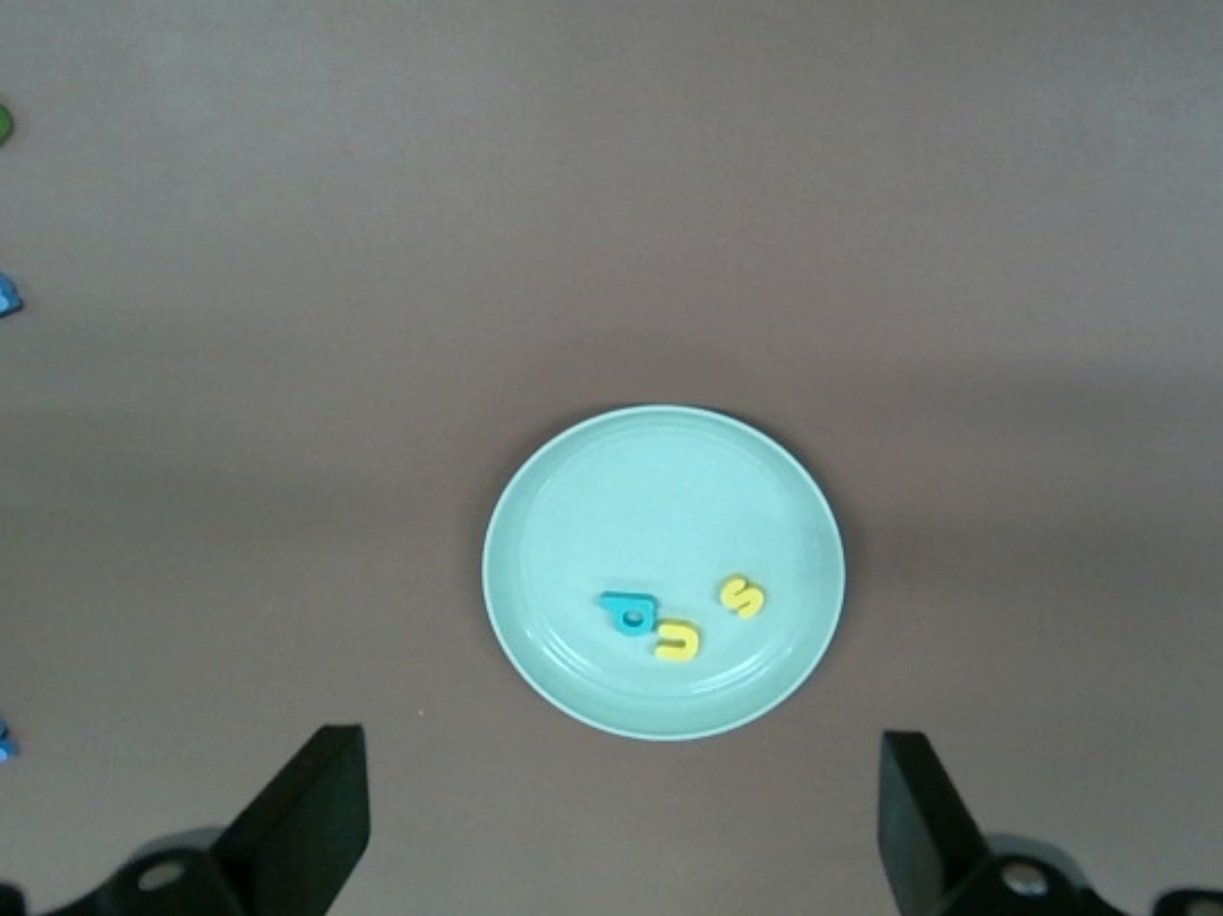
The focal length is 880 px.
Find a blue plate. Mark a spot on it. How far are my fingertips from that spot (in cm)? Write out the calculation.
Where the fingertips would meet: at (631, 751), depth ≈ 16.4 cm
Blue plate: at (662, 501), depth ≈ 49.2 cm
Ahead = object depth - fingertip depth = 49.2 - 16.4 = 32.8 cm
Right of the fingertips ≈ -0.4 cm
Down from the fingertips ≈ -2.1 cm
Distance = sqrt(ahead^2 + right^2 + down^2) = sqrt(32.8^2 + (-0.4)^2 + (-2.1)^2) = 32.9 cm
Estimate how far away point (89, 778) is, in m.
0.551
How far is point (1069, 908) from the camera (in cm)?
10.0
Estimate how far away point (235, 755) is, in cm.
54.5
